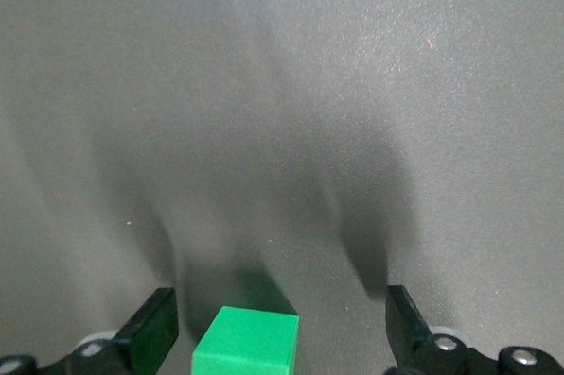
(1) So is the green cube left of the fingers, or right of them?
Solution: Easy: left.
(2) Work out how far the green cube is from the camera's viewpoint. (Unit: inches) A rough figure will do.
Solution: Around 5 inches.
